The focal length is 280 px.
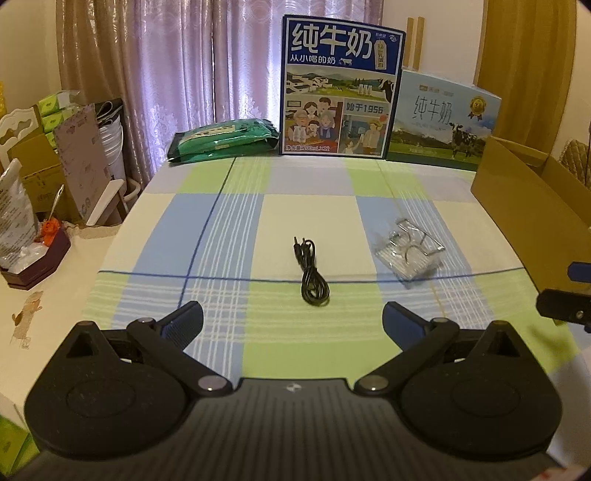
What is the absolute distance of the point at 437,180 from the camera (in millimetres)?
495

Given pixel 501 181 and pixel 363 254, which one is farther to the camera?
pixel 501 181

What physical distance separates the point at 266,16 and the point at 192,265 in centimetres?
130.7

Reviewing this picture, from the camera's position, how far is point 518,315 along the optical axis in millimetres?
252

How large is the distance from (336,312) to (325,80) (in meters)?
0.389

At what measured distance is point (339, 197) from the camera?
1.392 feet

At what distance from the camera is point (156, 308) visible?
254 millimetres

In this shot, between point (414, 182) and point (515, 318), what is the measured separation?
1.025ft

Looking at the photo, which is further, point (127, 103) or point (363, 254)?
point (127, 103)

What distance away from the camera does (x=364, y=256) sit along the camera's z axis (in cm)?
32.8

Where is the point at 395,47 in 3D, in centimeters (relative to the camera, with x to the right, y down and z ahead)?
(18.4, -34.2, 38.8)

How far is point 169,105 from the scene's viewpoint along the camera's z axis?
4.045ft

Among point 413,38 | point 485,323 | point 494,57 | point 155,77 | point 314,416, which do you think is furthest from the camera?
point 155,77

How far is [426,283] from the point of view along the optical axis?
0.298 m

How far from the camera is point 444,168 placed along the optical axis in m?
0.544

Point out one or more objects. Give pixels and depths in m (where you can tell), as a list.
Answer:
- checked tablecloth (229,222): 0.364 m
- green package (225,139): 0.486 m
- black cable (311,271)

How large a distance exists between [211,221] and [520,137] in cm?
94.2

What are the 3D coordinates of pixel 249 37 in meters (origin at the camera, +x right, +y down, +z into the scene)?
(-0.218, -0.964, 1.070)
